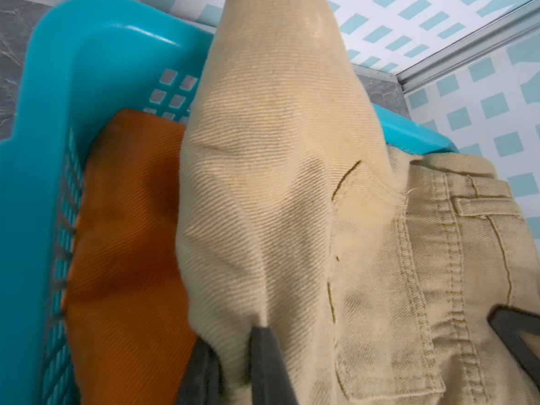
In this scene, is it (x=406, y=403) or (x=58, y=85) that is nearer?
(x=58, y=85)

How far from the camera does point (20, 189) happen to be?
7.8cm

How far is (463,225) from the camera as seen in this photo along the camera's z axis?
0.871 feet

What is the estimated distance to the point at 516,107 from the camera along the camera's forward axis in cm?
51.3

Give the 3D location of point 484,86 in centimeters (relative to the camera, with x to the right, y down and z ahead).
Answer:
(34.2, -17.8, 53.5)

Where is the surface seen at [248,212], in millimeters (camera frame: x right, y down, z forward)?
(-8, 3, 113)

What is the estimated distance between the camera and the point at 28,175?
0.261 ft

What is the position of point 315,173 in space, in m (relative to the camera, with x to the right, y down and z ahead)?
(0.019, -0.012, 0.140)

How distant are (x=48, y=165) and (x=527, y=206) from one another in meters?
0.630

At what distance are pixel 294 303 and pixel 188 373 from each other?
4.6cm

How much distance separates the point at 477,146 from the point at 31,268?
63.4 cm

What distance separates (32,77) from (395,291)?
230mm

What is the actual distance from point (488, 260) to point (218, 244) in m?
0.247

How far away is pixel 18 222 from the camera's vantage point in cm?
7.6

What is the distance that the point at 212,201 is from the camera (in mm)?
98

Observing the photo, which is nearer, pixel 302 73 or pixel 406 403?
pixel 302 73

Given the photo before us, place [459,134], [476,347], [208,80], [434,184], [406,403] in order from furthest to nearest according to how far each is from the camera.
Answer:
1. [459,134]
2. [434,184]
3. [476,347]
4. [406,403]
5. [208,80]

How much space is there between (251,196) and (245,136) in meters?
0.022

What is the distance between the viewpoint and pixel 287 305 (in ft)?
0.366

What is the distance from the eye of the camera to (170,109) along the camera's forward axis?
158 mm

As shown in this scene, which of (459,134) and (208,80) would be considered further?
(459,134)

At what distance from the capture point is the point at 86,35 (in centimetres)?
9.8

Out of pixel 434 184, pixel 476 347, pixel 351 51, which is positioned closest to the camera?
pixel 476 347
